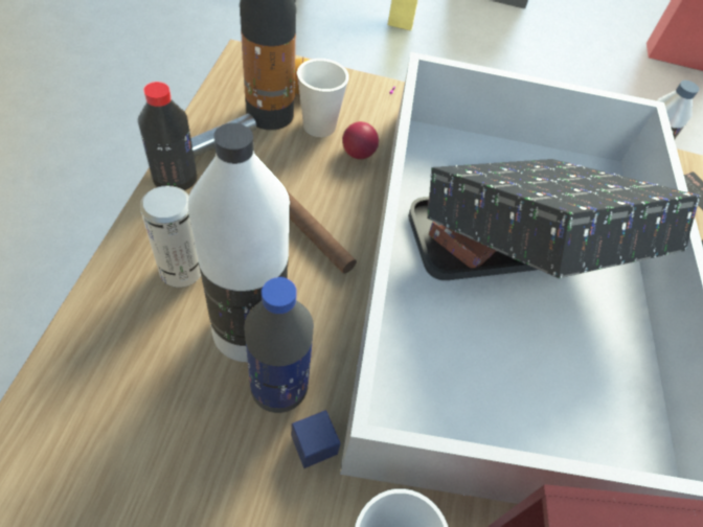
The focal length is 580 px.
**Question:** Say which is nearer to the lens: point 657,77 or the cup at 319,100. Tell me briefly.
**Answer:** Of point 657,77 and the cup at 319,100, the shallower in depth is the cup at 319,100.

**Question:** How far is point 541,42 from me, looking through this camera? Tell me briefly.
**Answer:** Measured from the camera, point 541,42 is 2.26 m away.

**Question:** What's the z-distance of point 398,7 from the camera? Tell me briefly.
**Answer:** The z-distance from the camera to point 398,7 is 2.14 m.

